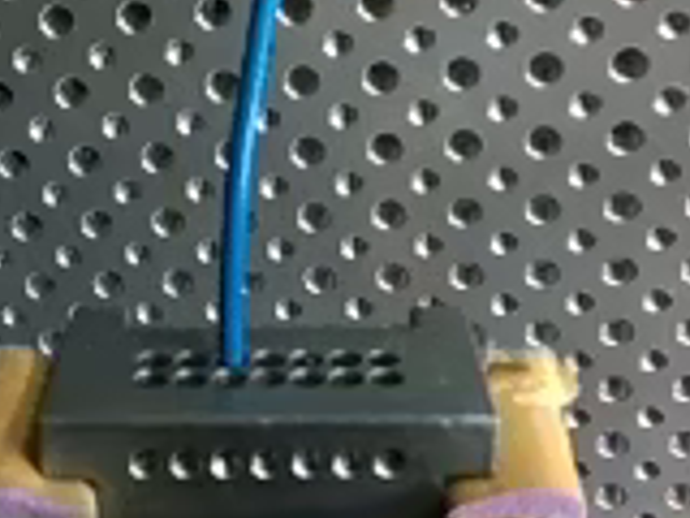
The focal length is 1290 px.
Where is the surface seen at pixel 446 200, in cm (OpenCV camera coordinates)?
(2.7, -1.5, 34.3)

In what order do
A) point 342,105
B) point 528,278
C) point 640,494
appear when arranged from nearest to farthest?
point 342,105, point 528,278, point 640,494

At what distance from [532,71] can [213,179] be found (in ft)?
0.285

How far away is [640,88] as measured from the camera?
1.060 ft

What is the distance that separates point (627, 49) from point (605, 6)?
15mm

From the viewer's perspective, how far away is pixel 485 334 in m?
0.367

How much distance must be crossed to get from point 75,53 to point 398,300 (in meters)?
0.111

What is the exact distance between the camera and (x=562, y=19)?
12.37 inches

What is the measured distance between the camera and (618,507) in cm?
39.7

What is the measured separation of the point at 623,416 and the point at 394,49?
0.429ft

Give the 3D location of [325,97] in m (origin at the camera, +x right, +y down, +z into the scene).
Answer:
(-0.005, -0.041, 0.328)

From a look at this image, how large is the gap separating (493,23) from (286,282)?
3.66 inches

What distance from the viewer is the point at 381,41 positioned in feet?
1.047

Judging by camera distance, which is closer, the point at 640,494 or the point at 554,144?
the point at 554,144

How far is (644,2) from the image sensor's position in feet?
1.021

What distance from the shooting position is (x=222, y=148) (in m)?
0.340

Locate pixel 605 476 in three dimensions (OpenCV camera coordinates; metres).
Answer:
(0.076, 0.064, 0.391)

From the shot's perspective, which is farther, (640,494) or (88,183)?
(640,494)

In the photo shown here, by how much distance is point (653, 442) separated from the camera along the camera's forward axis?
1.257ft

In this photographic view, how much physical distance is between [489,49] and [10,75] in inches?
4.79

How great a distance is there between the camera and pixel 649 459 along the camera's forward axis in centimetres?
38.8

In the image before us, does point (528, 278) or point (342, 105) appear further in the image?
point (528, 278)

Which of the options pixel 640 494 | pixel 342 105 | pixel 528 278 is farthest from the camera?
pixel 640 494
